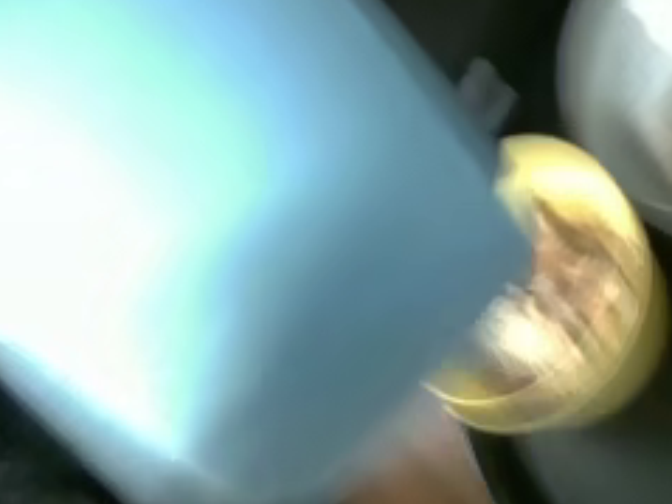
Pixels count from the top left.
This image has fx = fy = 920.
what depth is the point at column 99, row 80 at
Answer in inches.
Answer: Looks like 4.9 in.
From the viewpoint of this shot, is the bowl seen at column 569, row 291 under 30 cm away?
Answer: No.
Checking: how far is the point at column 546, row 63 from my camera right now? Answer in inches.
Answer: It's roughly 18.5 in from the lens.
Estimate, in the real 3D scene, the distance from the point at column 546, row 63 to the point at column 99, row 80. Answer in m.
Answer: Around 0.379 m, point to point.
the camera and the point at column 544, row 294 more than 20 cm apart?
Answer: Yes.
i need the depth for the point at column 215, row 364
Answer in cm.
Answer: Looks like 13.3 cm.
